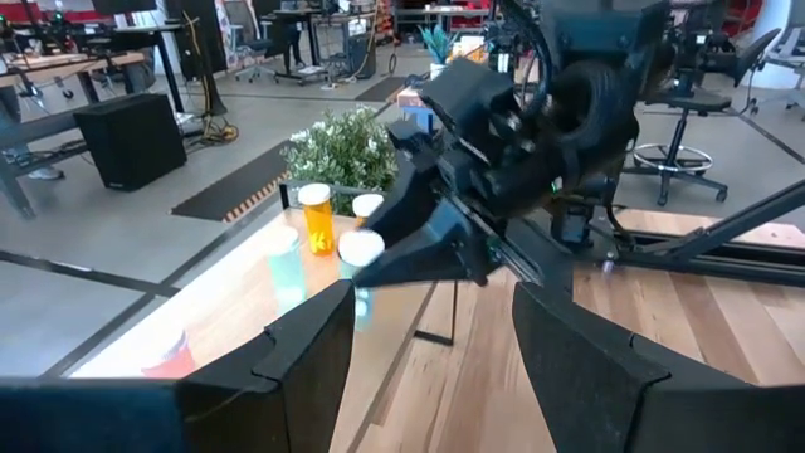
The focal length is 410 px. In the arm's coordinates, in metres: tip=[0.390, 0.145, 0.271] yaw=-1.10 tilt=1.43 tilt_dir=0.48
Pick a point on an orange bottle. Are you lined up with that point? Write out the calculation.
Orange bottle: at (316, 218)
Spot straight below the gripper: below the picture
Offset right in the picture ≈ -0.094 m
Offset up in the picture ≈ 0.235 m
Picture right, in the arm's axes = (cos(yaw), sin(yaw)) = (cos(-1.10), sin(-1.10)) = (0.454, -0.891)
Picture up, in the arm's axes = (-sin(yaw), cos(yaw)) = (0.891, 0.454)
Move = offset right × picture right + offset up × picture up = -0.094 × (0.454, -0.891) + 0.235 × (0.891, 0.454) = (0.167, 0.190) m
Goal = tip + move = (0.390, 0.145) + (0.167, 0.190) = (0.557, 0.335) m
Length of the move = √(0.167² + 0.190²) = 0.253 m
Lined up (within 0.02 m)? 0.253 ≥ 0.02, so no
